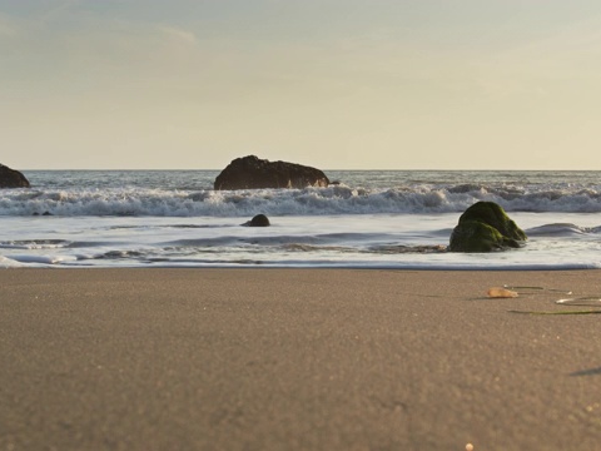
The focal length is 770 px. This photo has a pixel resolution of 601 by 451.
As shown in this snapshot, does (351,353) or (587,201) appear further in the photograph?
(587,201)

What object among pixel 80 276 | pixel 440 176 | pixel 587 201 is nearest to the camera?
pixel 80 276

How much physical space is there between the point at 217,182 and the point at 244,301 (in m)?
26.0

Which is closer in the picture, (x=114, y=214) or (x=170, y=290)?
(x=170, y=290)

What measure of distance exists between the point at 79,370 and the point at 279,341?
23.5 inches

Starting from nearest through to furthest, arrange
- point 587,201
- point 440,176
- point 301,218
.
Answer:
point 301,218, point 587,201, point 440,176

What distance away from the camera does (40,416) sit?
1536 mm

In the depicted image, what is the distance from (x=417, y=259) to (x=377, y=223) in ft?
18.8

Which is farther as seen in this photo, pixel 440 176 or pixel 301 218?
pixel 440 176

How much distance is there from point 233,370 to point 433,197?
51.0ft

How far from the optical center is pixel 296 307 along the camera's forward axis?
10.0 ft

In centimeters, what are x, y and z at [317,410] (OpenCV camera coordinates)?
(3, 37, 156)

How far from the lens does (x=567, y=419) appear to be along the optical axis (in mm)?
1500

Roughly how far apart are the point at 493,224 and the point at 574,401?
585 centimetres

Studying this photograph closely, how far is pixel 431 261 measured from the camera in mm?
5613

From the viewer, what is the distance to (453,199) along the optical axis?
17693mm

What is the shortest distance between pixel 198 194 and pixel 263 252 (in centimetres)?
1086

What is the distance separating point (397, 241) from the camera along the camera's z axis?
8178 millimetres

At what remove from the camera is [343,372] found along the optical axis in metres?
1.87

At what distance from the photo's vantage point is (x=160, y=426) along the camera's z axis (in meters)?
1.46

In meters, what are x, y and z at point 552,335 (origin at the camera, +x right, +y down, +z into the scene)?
(0.79, 0.34, 2.39)

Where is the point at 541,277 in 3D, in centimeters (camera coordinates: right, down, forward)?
(146, 31, 462)

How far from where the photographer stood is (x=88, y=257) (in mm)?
6366
